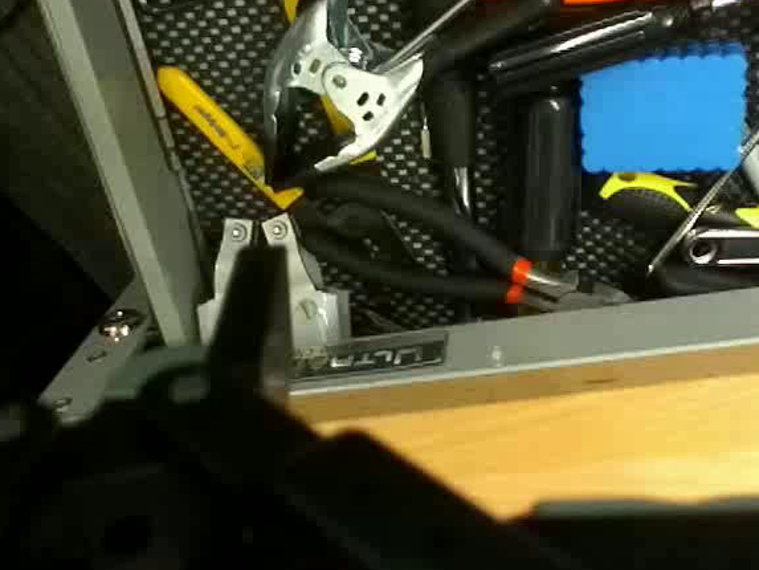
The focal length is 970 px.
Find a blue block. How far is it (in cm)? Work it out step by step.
Pixel: (665, 106)
Endpoints: (579, 108), (746, 108)
Size in the image = 746 - 579 = 167 px
Actual size ≈ 6.4 cm
Distance = focal length * actual size / size in the image = 970 * 6.4 / 167 = 37.2 cm
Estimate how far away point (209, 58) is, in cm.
42.5
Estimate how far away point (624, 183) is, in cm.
41.0
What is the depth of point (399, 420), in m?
0.398
